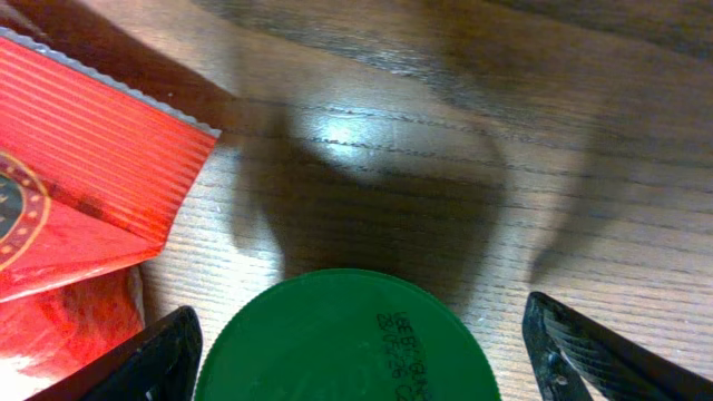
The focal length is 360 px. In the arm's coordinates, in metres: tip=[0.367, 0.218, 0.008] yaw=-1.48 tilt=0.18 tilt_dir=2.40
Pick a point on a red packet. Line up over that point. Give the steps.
Red packet: pixel (105, 152)
Where the gripper would land: (352, 331)
Offset right in the picture ≈ -0.052 m
Offset up in the picture ≈ 0.049 m
Picture right, in the arm's axes = (cos(yaw), sin(yaw)) = (cos(-1.48), sin(-1.48)) = (0.091, -0.996)
Picture up, in the arm's axes = (-sin(yaw), cos(yaw)) = (0.996, 0.091)
Move = offset right · picture right + offset up · picture up = -0.052 · (0.091, -0.996) + 0.049 · (0.996, 0.091) = (0.044, 0.056) m
Target = tip + move = (0.367, 0.218) + (0.044, 0.056) = (0.411, 0.274) m
Length of the move = √(0.044² + 0.056²) = 0.071 m
Lined up to begin with (within 0.02 m)? 0.071 ≥ 0.02, so no
